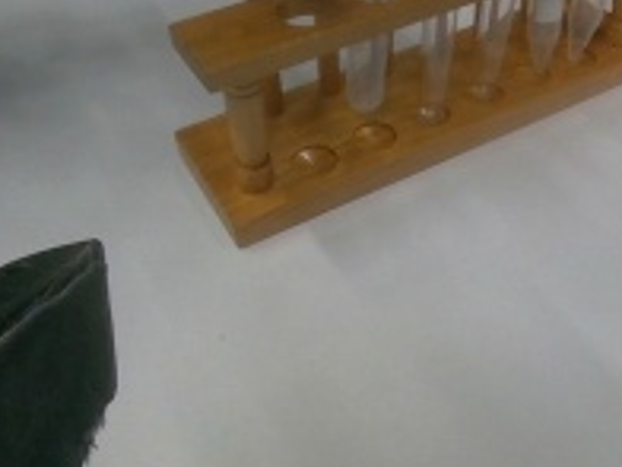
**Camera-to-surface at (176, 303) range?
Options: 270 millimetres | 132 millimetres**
270 millimetres

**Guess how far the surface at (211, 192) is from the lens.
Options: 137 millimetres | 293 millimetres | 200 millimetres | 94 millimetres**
293 millimetres

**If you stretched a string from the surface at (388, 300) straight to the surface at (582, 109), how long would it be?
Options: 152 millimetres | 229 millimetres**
152 millimetres

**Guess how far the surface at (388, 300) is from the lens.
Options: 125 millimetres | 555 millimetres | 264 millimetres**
264 millimetres

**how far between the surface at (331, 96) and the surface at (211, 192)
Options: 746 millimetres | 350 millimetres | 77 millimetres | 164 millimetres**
77 millimetres

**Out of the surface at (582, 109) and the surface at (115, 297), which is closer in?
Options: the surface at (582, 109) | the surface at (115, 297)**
the surface at (115, 297)

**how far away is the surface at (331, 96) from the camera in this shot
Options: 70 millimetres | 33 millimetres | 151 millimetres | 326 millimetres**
326 millimetres

